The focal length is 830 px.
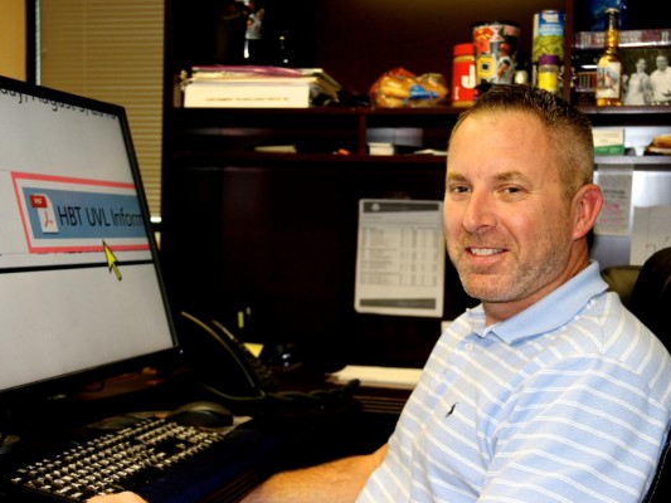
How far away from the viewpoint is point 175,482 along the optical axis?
116 centimetres

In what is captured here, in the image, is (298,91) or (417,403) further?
(298,91)

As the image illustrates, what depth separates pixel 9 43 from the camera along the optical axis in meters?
2.86

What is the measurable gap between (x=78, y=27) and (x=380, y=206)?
1203 mm

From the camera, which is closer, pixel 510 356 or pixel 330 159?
pixel 510 356

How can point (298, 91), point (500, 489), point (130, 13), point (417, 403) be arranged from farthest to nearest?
point (130, 13) → point (298, 91) → point (417, 403) → point (500, 489)

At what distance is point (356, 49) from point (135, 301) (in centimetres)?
128

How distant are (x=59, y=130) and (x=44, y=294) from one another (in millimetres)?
296

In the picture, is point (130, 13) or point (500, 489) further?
point (130, 13)

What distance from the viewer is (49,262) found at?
4.48 ft

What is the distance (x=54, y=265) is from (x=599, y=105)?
1400mm

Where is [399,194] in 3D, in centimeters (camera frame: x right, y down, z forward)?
(20, -17, 253)

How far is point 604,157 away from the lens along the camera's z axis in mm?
2119

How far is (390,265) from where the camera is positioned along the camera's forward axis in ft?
8.32

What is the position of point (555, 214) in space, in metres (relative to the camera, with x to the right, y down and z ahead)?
(0.33, -0.06, 1.23)

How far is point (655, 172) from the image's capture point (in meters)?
2.34

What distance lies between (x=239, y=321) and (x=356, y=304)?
1.18ft

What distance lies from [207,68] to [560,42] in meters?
0.94

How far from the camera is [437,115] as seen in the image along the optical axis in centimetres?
223

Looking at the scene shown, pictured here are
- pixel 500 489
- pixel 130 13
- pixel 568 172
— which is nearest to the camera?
pixel 500 489

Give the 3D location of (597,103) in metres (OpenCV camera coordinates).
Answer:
(0.67, -0.38, 2.11)

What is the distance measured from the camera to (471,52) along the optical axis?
7.31 feet

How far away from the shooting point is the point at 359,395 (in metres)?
2.08
